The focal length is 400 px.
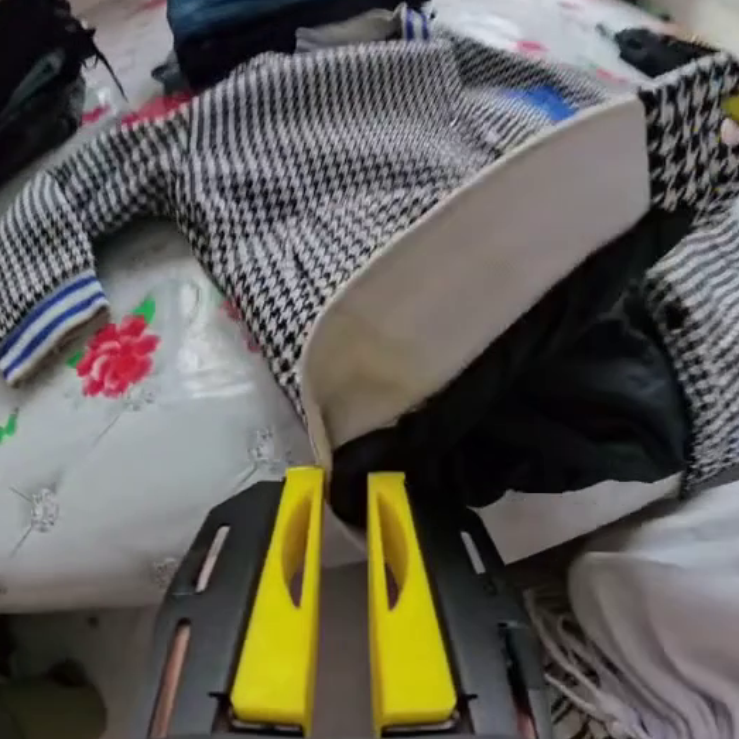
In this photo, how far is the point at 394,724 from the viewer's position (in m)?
0.05

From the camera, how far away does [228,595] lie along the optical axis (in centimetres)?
6.8

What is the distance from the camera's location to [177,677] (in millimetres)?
51

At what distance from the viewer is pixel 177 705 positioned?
45 mm

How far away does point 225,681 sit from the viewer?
5.1cm

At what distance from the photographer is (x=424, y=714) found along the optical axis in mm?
49

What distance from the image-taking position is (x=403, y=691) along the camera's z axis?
0.172ft

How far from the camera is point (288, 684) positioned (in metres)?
0.05
